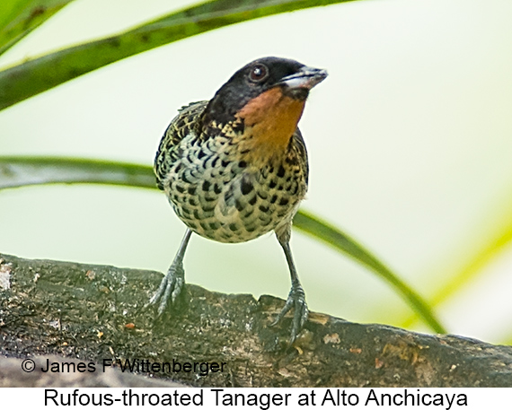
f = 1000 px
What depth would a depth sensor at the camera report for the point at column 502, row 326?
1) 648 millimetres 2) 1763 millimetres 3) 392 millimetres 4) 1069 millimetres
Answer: 3)
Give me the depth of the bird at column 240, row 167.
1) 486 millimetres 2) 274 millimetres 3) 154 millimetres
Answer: 2)
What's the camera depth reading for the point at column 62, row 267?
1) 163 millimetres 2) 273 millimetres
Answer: 2)
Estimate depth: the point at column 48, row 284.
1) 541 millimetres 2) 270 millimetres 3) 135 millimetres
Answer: 2)
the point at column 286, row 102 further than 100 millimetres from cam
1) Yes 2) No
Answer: 1)
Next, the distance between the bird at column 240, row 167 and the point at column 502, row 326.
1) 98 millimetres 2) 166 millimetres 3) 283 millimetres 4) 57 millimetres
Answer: 2)
